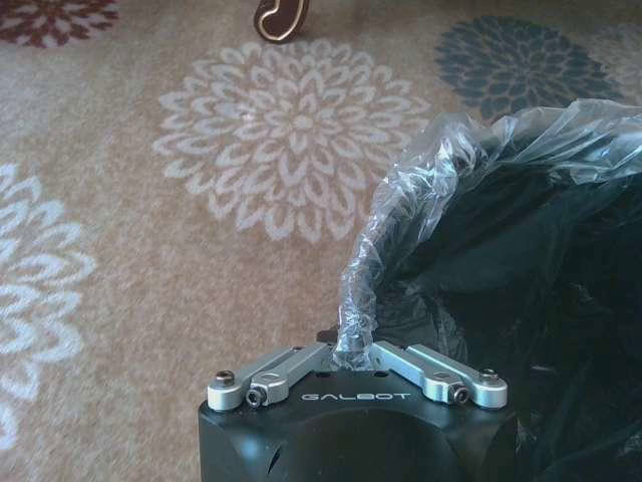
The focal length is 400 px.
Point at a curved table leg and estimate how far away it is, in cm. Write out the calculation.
Pixel: (279, 19)
Edge pixels: (254, 21), (303, 21)
Size in pixels = 303 - 254 = 49 px
True size: about 8.8 cm
Distance from the camera = focal length * true size / size in pixels = 400 * 8.8 / 49 = 71.8 cm
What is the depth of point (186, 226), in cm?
52.0
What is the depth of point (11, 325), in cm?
43.4
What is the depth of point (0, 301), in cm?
44.5
